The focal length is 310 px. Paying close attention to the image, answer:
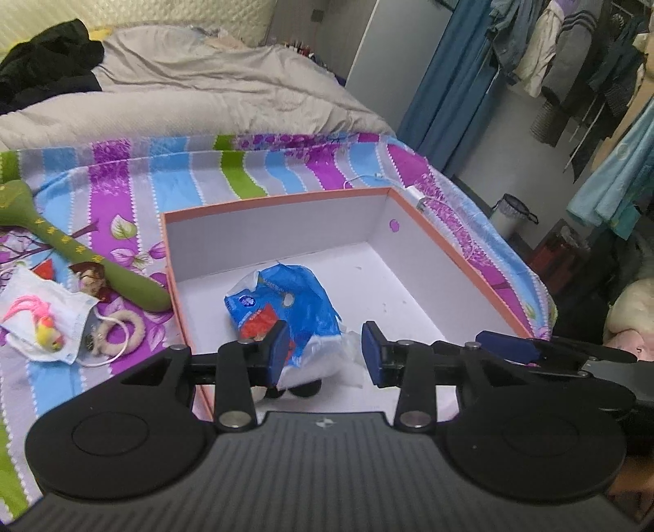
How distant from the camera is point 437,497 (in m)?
0.04

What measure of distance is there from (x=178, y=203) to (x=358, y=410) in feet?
1.35

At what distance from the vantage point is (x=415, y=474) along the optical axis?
43 mm

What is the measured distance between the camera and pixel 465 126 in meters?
1.91

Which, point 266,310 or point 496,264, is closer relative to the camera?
point 266,310

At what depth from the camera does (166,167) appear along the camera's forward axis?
491 mm

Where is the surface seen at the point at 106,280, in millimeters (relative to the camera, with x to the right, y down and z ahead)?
(-278, 30, 314)

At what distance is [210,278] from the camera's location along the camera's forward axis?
0.39 metres

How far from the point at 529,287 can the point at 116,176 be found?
2.799 feet

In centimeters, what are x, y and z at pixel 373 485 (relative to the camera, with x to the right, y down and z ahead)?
(0.8, 3.9, 4.1)

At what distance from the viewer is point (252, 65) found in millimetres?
867

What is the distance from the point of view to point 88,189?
0.41m

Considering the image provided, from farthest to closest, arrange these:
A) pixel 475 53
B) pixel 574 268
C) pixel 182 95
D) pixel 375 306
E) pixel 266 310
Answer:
pixel 475 53
pixel 574 268
pixel 182 95
pixel 375 306
pixel 266 310

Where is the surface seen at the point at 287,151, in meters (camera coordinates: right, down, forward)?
(-0.080, -0.221, 0.613)

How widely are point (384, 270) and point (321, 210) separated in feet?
0.50

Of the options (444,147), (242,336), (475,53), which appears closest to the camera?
(242,336)

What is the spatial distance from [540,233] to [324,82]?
1811 millimetres

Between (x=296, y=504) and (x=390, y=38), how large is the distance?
213.5 cm

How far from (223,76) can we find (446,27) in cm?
191.9

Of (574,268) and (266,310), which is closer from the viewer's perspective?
(266,310)

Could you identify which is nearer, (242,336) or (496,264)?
(242,336)

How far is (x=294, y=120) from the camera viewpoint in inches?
28.81

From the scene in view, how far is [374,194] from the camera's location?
1.486ft
